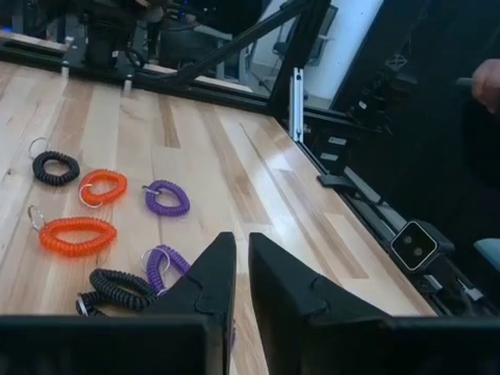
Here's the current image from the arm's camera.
If someone looked at this image through the back of the sheet, on which side of the black coil seen at x=54, y=180 would they see the purple spring keychain seen at x=160, y=185, right or left?
left

From the camera's view, to catch the orange-red coiled keychain seen at x=72, y=224 before it topples sideways into the purple spring keychain seen at x=160, y=185, put the support on its left or right side?
right

Which direction in the camera image, left or right, would you advise sending the gripper so it ends up farther from the orange-red coiled keychain seen at x=72, y=224?
right

